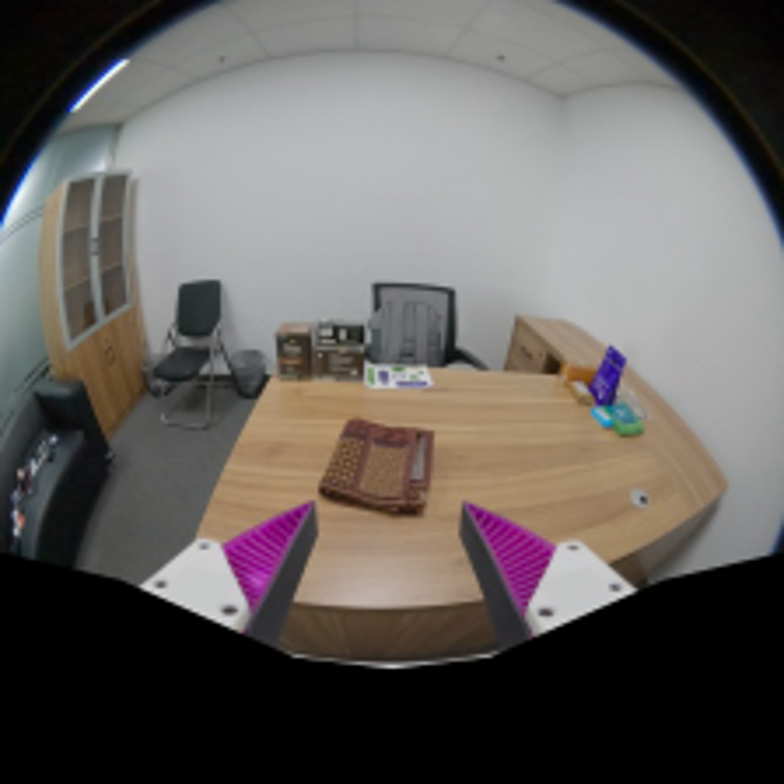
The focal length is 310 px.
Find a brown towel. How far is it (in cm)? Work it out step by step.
Pixel: (376, 467)
Edges: (335, 458), (428, 473)
Span in pixels = √((428 − 335)² + (473 − 458)²) = 94 px
Physical span ≈ 17.6 cm
Distance = focal length × physical span / span in pixels = 310 × 17.6 / 94 = 58.0 cm
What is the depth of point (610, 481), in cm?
57.5
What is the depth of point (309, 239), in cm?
169.2
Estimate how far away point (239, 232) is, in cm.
159.5
